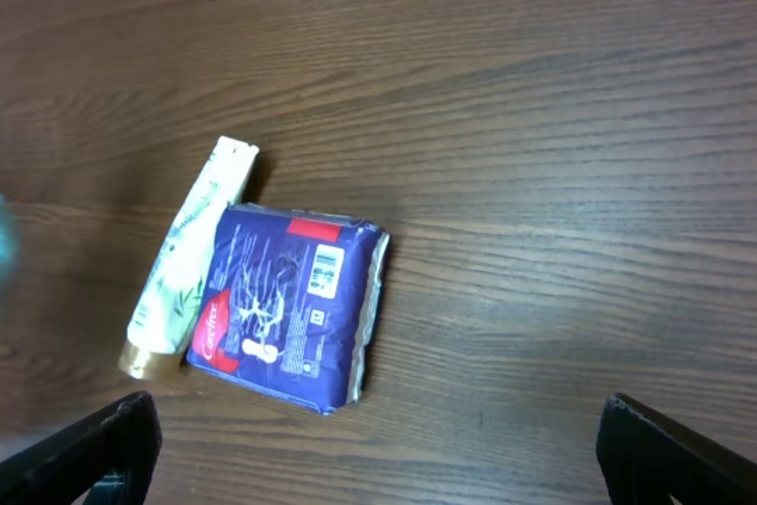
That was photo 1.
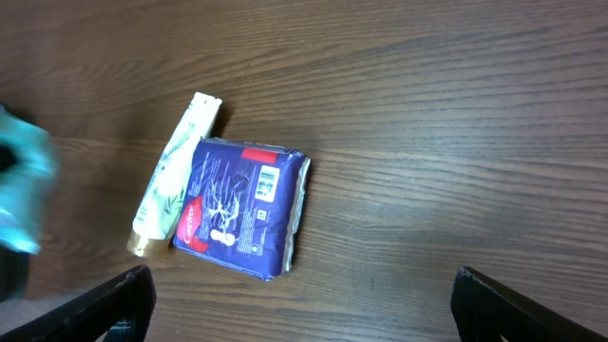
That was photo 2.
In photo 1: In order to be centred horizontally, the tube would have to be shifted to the right.
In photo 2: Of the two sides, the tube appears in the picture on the left.
